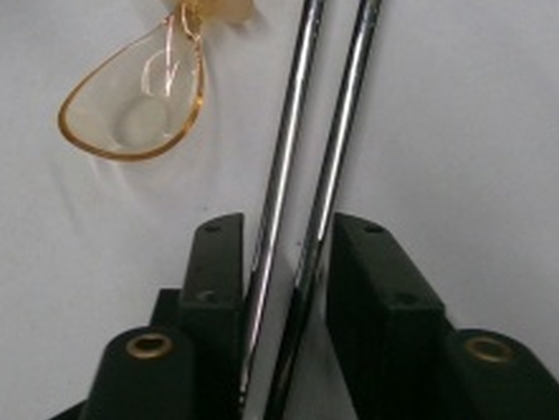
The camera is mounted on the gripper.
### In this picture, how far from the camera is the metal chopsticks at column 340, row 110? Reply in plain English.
I'd estimate 12.9 cm.

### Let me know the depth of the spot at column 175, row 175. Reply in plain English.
I'd estimate 12.4 cm.

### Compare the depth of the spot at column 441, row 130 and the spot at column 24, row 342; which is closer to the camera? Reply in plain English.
It's the spot at column 24, row 342.

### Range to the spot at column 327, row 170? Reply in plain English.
Around 12.3 cm.

